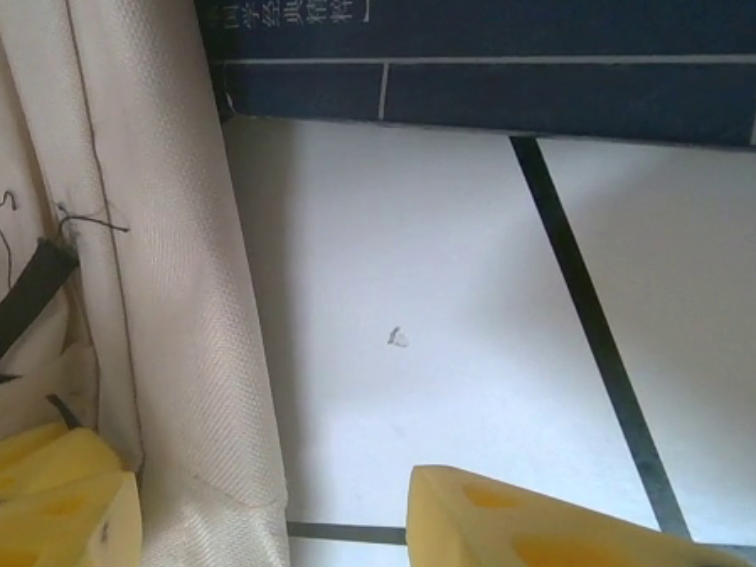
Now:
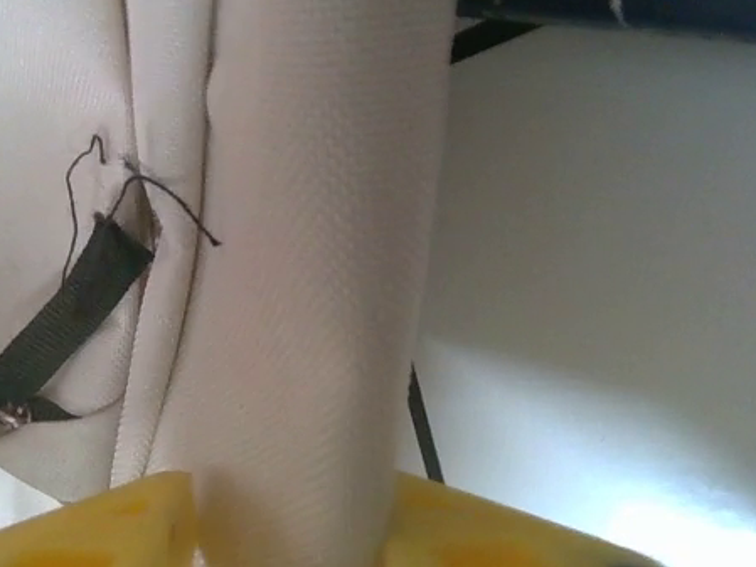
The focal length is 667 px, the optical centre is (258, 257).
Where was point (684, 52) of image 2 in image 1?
[290, 121]
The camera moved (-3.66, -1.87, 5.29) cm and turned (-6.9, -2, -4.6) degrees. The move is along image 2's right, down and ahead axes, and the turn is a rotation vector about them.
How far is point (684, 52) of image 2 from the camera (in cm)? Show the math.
In image 1: (290, 121)
Lens distortion: small
Without the rotation = (290, 121) rotated by (6.9, 2, 4.6) degrees = (329, 39)
Shift in x = 329 - 684 = -355 px
Pixels from centre = 329 - 258 = 71 px
Depth = (focal length · move right - pixels from centre · move ahead) / shift = (667 · (-3.66) - 71 · 5.29) / (-355) = (-2441.22 - 375.59) / (-355) = -2816.81 / (-355) = 7.9 cm
